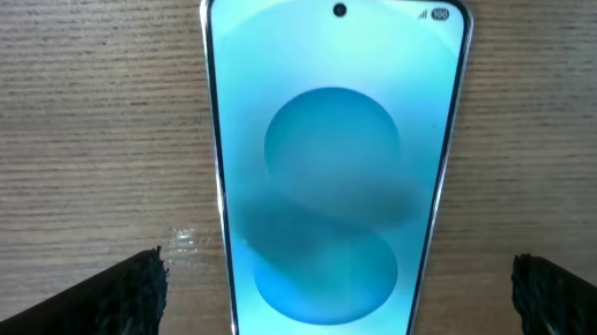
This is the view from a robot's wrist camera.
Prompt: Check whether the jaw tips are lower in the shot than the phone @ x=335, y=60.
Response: yes

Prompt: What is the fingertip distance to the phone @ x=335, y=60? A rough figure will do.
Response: 0.06 m

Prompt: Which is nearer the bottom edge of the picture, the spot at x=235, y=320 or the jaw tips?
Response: the spot at x=235, y=320

